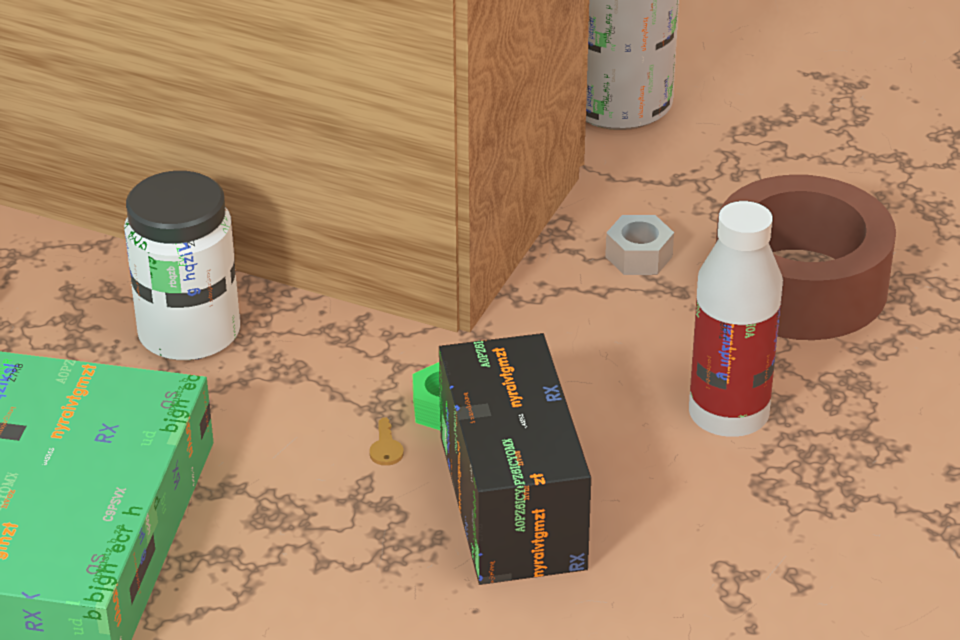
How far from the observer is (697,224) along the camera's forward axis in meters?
1.54

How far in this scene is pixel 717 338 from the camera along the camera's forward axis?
4.375 ft

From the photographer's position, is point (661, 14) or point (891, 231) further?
point (661, 14)

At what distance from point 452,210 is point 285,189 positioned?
0.385 ft

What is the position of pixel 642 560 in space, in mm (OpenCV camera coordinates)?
(92, 136, 1296)

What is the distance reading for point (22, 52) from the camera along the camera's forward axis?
1.47 metres

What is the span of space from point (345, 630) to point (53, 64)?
1.446ft

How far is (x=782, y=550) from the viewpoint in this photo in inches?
51.24

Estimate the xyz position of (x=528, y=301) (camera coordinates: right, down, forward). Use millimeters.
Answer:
(31, -12, 1479)

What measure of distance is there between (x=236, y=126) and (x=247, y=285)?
0.12 meters

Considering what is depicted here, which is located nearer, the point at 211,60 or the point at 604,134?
the point at 211,60

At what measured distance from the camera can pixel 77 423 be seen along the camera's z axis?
1308 mm

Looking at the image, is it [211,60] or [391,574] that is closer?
[391,574]

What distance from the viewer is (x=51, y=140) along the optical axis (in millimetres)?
1506

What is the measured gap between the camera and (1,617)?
1215mm

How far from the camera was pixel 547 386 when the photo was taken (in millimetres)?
1302

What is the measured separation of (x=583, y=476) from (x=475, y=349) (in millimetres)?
123
